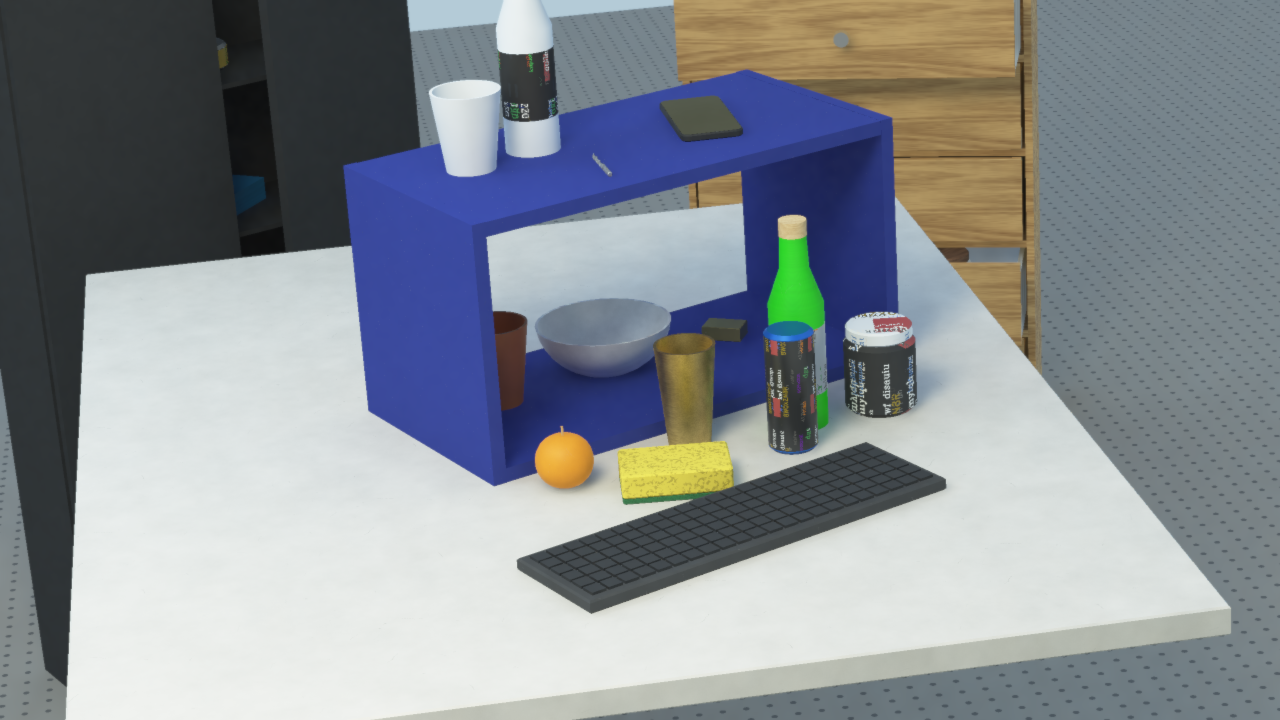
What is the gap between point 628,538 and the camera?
2.88m

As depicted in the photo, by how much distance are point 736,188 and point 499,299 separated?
1296 millimetres

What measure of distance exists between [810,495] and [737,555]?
13.9 centimetres

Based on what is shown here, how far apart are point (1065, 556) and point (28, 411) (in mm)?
1765

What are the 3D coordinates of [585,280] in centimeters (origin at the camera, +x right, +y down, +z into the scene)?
(-6.8, -9.9, 365.2)

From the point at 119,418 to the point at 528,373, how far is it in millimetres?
464

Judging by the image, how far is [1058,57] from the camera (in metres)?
7.01

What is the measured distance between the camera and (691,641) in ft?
8.87

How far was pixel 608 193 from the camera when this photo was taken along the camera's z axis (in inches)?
119.90

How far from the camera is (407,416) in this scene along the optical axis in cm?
320.3

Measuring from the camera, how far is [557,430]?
315.7 cm

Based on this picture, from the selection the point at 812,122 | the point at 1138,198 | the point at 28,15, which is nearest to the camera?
the point at 812,122

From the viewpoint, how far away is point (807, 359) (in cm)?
306.1

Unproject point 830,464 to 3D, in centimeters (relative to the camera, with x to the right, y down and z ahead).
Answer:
(19.6, 10.8, 302.3)

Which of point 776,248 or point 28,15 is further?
point 28,15

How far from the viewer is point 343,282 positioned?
3701 millimetres

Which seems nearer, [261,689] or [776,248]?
[261,689]

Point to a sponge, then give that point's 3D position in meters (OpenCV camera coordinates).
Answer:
[674, 472], at (0.035, 0.115, 2.993)
